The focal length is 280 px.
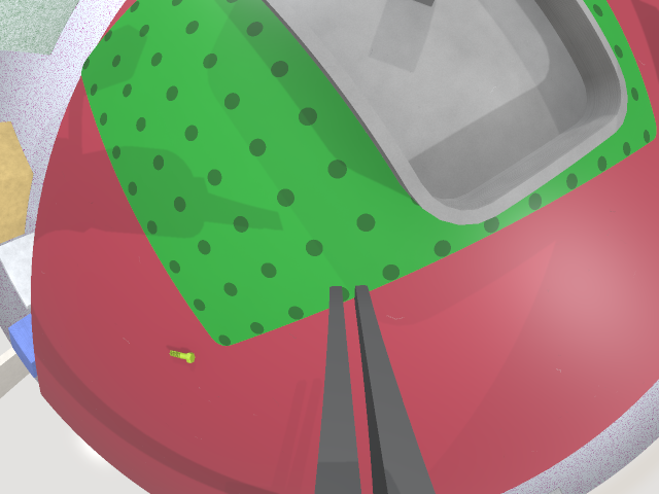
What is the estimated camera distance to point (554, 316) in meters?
0.18

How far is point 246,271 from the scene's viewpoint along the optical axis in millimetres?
196

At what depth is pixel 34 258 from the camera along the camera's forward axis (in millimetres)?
247

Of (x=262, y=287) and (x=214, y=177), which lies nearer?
(x=214, y=177)

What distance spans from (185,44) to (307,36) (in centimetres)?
11.1

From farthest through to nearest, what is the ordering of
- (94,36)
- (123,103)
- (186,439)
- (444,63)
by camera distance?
1. (94,36)
2. (186,439)
3. (123,103)
4. (444,63)

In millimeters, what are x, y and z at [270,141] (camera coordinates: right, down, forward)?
(-37, -66, 165)

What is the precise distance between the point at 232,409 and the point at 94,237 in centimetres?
22.7

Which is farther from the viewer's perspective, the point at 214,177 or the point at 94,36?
the point at 94,36

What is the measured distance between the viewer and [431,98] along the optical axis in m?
0.14

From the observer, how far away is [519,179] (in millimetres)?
122

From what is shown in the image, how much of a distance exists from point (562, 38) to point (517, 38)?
0.04m

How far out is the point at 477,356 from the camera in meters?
0.20

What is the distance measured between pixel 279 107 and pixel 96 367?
0.43 metres

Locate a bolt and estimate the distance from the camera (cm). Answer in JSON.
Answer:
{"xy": [183, 355], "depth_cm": 22.9}

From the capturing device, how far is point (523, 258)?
0.546ft

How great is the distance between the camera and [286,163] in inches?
6.64

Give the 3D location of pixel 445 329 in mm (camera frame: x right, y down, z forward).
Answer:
(86, 61, 191)
